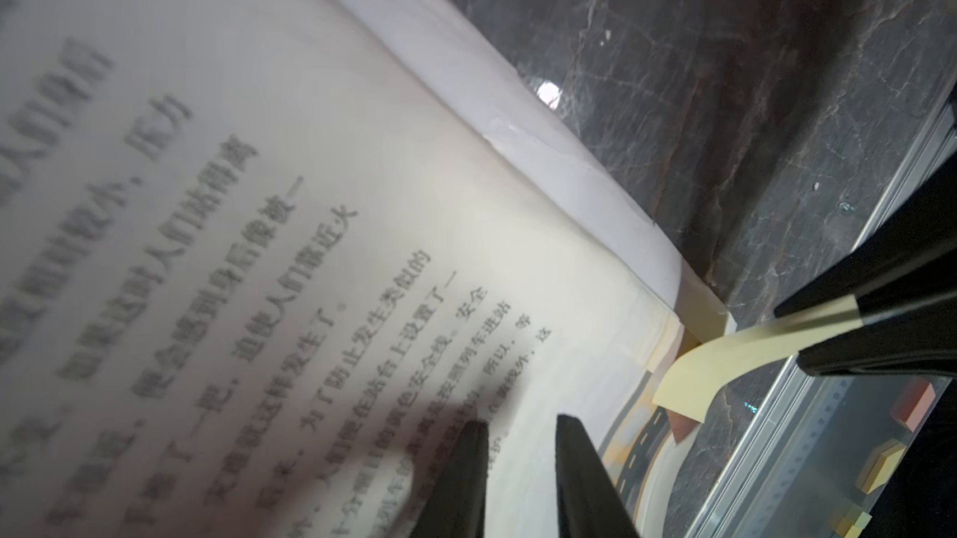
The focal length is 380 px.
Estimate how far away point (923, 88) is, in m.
0.206
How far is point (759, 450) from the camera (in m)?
0.258
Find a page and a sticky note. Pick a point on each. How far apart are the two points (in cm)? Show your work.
Page: pixel (286, 283), depth ≈ 6.7 cm
Sticky note: pixel (886, 455), depth ≈ 45.2 cm
Difference in the image plane ≈ 54.3 cm
Depth difference = 45.2 - 6.7 = 38.5 cm
Total distance = sqrt(difference in the image plane^2 + depth difference^2) = sqrt(54.3^2 + 38.5^2) = 66.6 cm
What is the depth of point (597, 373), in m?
0.120
